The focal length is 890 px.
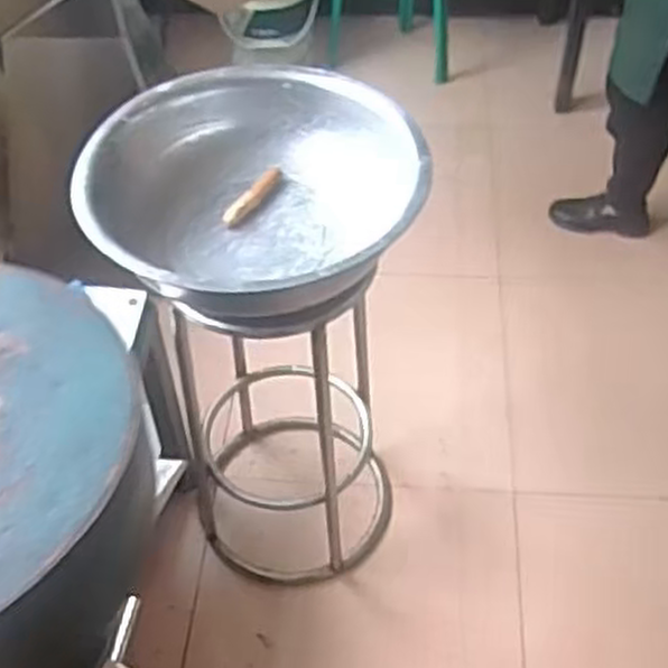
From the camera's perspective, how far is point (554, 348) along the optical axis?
2083 mm

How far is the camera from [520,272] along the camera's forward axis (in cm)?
217.5

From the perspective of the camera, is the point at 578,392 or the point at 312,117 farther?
the point at 578,392

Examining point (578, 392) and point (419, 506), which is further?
point (578, 392)

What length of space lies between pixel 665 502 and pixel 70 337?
4.673ft

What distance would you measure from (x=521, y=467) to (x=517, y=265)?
62.8 centimetres

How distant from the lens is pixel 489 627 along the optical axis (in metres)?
1.527

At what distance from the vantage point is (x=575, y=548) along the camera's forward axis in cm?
162.4

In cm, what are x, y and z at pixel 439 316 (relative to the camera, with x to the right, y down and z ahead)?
(22.7, -3.7, 191.3)

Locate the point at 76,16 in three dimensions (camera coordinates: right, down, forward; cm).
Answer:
(-48.8, -60.2, 168.6)

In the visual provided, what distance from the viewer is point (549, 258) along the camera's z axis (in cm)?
221.0

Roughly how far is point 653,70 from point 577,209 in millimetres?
437

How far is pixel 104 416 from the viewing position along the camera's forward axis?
0.465 meters

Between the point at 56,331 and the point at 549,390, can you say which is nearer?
the point at 56,331

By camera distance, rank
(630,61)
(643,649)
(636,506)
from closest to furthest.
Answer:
(643,649) < (636,506) < (630,61)

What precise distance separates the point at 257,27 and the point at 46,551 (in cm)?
225.5

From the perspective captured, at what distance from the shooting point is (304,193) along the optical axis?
1.233 m

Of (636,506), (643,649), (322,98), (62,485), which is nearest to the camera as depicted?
(62,485)

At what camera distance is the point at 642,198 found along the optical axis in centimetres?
212.0

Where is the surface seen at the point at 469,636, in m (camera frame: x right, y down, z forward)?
(0.232, 0.519, 1.519)

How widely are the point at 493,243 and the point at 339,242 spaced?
1.076 metres

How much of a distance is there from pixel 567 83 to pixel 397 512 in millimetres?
1405

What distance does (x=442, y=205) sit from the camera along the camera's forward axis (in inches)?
90.81
